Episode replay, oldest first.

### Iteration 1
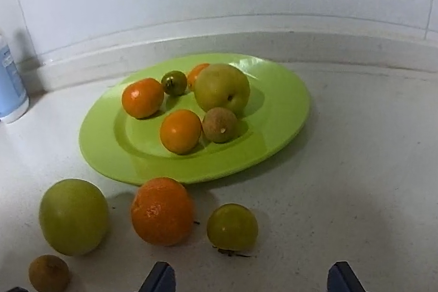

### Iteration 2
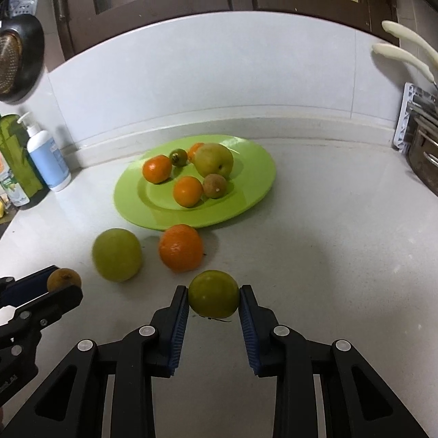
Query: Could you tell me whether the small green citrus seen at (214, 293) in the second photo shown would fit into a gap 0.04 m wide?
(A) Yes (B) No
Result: (A) Yes
